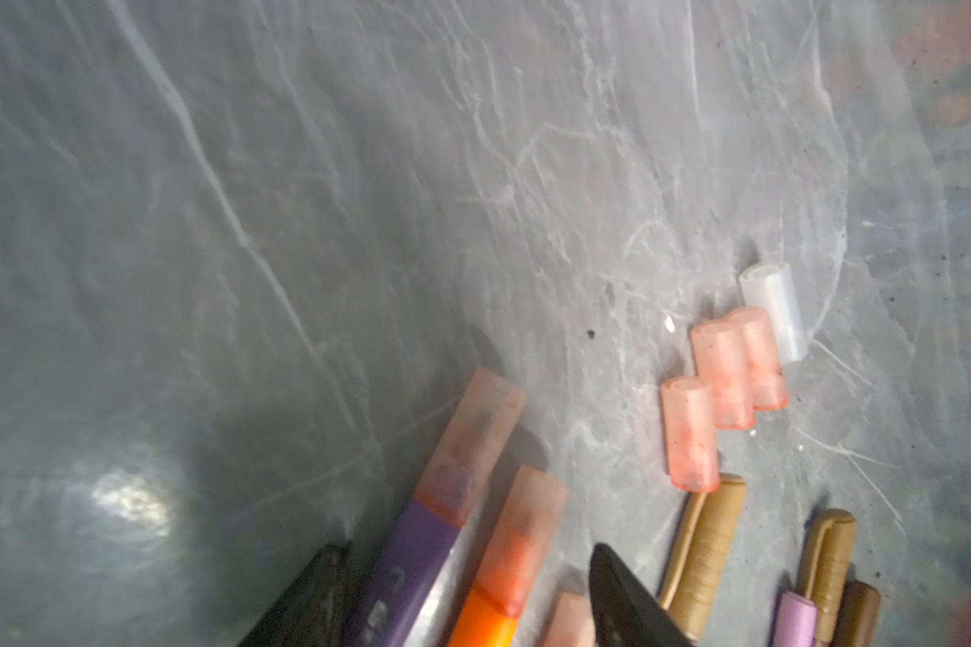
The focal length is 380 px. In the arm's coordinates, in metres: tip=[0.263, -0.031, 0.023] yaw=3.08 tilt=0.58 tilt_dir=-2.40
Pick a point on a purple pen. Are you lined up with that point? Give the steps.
Purple pen: pixel (405, 572)
Spot straight below the gripper: (454, 555)
Gap right in the image ≈ -0.012 m
Gap up in the image ≈ -0.002 m
Image right, in the arm's axes = (cos(yaw), sin(yaw)) = (cos(3.08), sin(3.08)) = (-0.998, 0.062)
Image up, in the arm's axes = (-sin(yaw), cos(yaw)) = (-0.062, -0.998)
Move = gap right · image right + gap up · image up = -0.012 · (-0.998, 0.062) + (-0.002) · (-0.062, -0.998) = (0.012, 0.001) m
Target = tip + move = (0.263, -0.031) + (0.012, 0.001) = (0.275, -0.030) m
Distance to move = √(0.012² + 0.001²) = 0.012 m
Lined up (within 0.02 m)? 0.012 < 0.02, so yes
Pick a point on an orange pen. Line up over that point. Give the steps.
Orange pen: pixel (478, 644)
Spot straight below the gripper: (454, 555)
Gap right in the image ≈ 0.008 m
Gap up in the image ≈ -0.026 m
Image right, in the arm's axes = (cos(yaw), sin(yaw)) = (cos(3.08), sin(3.08)) = (-0.998, 0.062)
Image up, in the arm's axes = (-sin(yaw), cos(yaw)) = (-0.062, -0.998)
Move = gap right · image right + gap up · image up = 0.008 · (-0.998, 0.062) + (-0.026) · (-0.062, -0.998) = (-0.006, 0.026) m
Target = tip + move = (0.263, -0.031) + (-0.006, 0.026) = (0.257, -0.005) m
Distance to move = √((-0.006)² + 0.026²) = 0.027 m
Lined up to begin with (within 0.02 m)? 0.027 ≥ 0.02, so no
